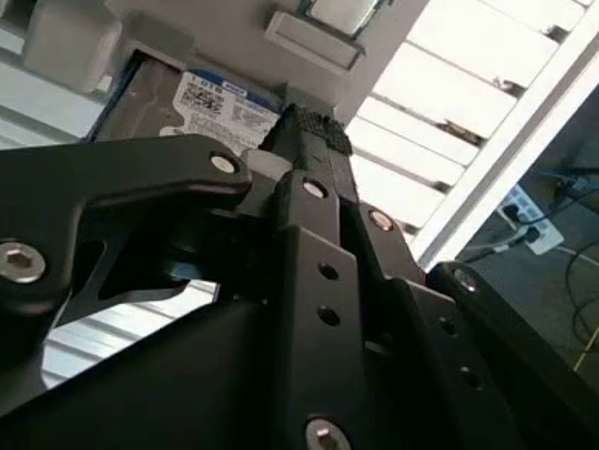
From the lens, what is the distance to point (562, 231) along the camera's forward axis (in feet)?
4.831

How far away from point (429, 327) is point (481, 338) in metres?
0.023

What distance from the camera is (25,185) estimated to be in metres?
0.085

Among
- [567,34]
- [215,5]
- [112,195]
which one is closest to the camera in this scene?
[112,195]

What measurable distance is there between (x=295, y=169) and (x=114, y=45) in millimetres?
121

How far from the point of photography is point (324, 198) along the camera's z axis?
0.414 feet

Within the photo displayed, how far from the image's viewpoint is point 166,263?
0.111m

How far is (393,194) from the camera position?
422mm

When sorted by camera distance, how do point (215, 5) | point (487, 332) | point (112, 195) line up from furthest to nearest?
point (215, 5), point (487, 332), point (112, 195)

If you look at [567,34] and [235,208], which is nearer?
[235,208]

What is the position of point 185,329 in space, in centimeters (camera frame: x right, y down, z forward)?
(-1.6, 1.4, 8.4)

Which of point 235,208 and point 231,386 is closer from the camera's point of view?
point 231,386

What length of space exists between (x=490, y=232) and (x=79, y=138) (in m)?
1.242

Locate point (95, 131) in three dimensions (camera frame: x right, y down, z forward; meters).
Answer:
(-0.087, -0.040, 0.253)

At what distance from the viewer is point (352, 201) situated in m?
0.136

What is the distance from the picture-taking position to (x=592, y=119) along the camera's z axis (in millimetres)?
1307

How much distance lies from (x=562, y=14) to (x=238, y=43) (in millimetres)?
188

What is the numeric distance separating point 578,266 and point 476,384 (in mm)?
1593

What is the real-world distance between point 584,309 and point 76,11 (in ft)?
5.473

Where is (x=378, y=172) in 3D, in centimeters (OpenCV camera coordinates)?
(5.3, -3.6, 41.2)

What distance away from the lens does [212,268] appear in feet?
0.374

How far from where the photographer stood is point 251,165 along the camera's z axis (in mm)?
134

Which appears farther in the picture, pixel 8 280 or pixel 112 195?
pixel 112 195
